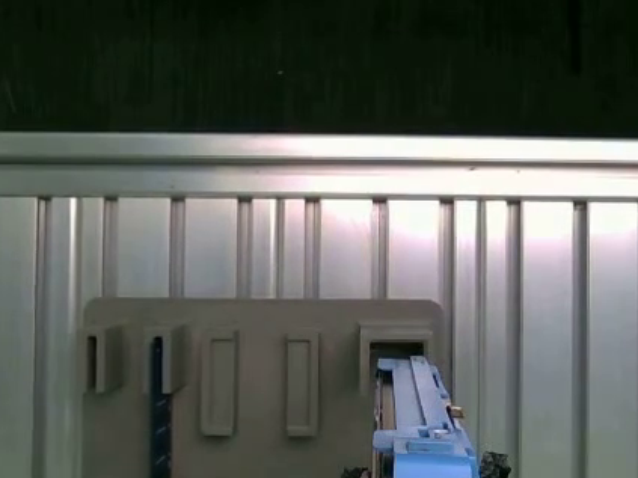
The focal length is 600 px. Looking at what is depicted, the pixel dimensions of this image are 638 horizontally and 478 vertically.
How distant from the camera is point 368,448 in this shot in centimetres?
33.7

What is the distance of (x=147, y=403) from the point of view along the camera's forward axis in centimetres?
34.9

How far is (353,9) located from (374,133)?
0.245 m

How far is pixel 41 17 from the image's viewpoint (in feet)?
4.004

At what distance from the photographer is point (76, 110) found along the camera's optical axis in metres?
1.210

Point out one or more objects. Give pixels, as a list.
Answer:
- disk (415, 404)

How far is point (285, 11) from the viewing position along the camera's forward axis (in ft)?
3.847

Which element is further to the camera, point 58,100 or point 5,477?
point 58,100

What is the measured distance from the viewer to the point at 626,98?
1103mm

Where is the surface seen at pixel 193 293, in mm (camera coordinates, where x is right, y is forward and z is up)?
(-72, 357, -32)

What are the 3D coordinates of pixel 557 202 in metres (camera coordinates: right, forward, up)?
(0.141, 0.341, 0.022)

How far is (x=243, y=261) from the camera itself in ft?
1.167

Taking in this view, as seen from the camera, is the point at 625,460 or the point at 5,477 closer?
the point at 625,460

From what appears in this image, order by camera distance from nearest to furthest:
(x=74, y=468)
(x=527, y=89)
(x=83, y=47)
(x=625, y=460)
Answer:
(x=625, y=460) < (x=74, y=468) < (x=527, y=89) < (x=83, y=47)

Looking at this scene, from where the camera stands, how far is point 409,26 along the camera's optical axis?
1.147 meters

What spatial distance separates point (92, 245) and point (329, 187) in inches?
5.61

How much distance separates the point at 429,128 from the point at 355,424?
88.2cm

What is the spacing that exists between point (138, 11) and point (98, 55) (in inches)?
4.49
